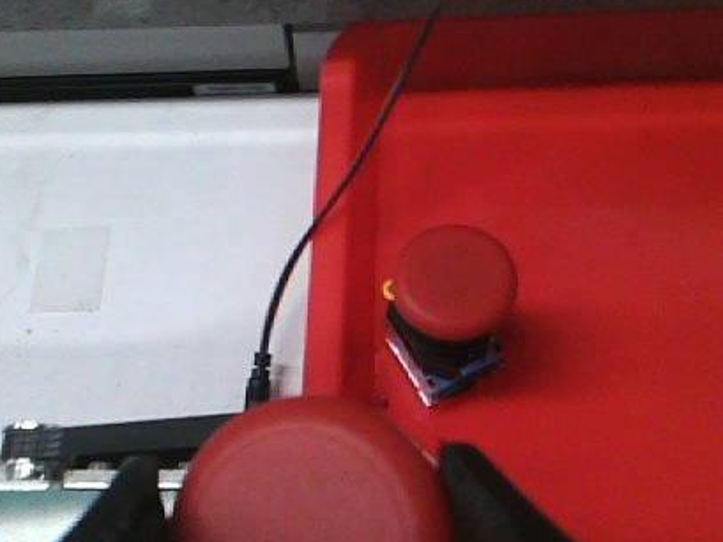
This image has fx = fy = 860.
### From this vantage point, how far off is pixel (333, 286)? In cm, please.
About 31.9 centimeters.

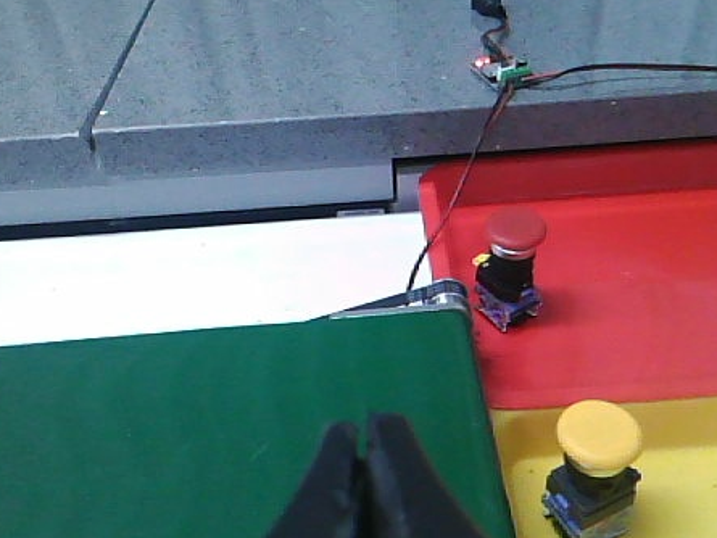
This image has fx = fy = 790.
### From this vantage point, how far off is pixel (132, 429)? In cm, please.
About 39.2 centimeters.

